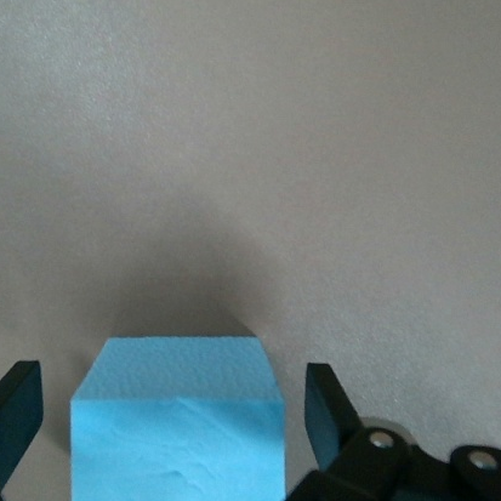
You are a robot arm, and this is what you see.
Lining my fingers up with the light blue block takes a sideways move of 0.4 centimetres right.
